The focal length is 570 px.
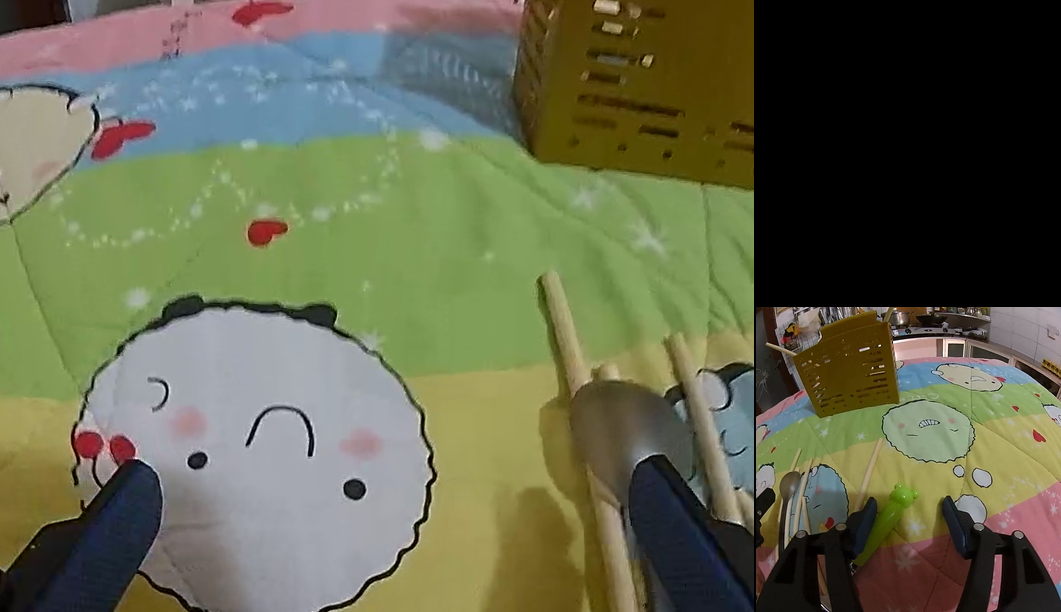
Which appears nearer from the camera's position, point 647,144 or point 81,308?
point 81,308

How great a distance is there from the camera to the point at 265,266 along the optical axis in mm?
183

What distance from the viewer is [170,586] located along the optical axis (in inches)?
4.47

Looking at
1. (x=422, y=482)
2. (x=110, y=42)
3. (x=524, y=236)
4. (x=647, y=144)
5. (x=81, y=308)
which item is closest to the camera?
(x=422, y=482)

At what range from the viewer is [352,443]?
0.142 m

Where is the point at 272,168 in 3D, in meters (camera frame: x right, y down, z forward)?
(-0.041, -0.054, 0.218)

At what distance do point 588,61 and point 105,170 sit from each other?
204 mm

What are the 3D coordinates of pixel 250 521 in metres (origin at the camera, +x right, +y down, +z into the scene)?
(-0.030, 0.051, 0.126)

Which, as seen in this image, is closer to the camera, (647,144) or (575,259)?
(575,259)

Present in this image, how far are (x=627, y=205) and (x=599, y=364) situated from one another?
0.085 m

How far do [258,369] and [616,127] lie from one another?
0.175 m

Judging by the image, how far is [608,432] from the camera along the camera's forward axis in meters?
0.136

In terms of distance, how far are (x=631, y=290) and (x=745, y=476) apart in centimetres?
7.4

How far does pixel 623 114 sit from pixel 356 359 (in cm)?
15.4

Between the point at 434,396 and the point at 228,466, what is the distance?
0.189 feet

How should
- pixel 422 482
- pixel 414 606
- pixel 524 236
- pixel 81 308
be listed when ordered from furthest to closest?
1. pixel 524 236
2. pixel 81 308
3. pixel 422 482
4. pixel 414 606

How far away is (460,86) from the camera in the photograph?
266 mm

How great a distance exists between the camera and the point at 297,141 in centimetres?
23.1

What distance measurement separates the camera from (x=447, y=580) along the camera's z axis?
0.386 feet

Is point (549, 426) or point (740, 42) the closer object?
point (549, 426)

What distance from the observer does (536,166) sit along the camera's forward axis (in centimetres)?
22.6

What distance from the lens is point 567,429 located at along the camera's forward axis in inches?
5.72

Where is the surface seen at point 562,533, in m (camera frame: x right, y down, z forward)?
(0.045, 0.055, 0.125)
